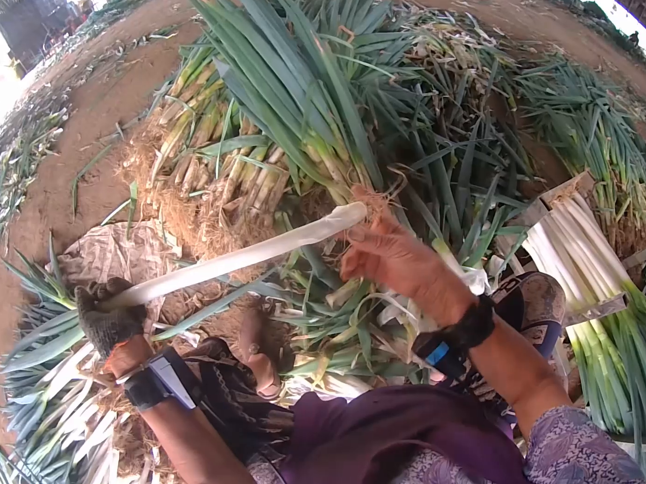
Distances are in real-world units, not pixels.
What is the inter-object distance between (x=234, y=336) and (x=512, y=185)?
961 mm

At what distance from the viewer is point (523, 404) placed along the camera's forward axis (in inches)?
8.82

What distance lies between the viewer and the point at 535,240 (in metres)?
0.528

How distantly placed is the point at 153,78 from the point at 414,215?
5.598 ft

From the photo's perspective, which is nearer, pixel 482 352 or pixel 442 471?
pixel 442 471

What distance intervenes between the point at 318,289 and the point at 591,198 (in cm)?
106.6

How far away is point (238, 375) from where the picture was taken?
0.402 meters

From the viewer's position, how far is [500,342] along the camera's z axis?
0.252 metres

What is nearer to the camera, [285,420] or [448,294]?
[448,294]

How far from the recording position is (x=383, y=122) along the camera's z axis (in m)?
0.805

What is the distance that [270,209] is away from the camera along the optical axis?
2.189ft

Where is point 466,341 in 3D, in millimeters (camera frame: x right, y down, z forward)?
(161, 110, 279)

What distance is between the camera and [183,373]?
240 mm

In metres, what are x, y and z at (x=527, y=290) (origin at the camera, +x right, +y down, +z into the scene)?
(0.289, 0.064, 0.326)

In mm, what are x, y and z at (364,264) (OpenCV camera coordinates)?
(49, 26, 334)

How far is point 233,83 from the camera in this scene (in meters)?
0.553

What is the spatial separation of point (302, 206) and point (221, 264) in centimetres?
46.3

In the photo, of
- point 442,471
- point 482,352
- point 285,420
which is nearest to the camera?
point 442,471

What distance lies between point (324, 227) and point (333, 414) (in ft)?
0.951

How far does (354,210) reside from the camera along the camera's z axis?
0.297 metres

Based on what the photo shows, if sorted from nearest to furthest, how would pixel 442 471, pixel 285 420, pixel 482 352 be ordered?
pixel 442 471 → pixel 482 352 → pixel 285 420

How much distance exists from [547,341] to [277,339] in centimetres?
62.2

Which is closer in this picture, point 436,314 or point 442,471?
point 442,471
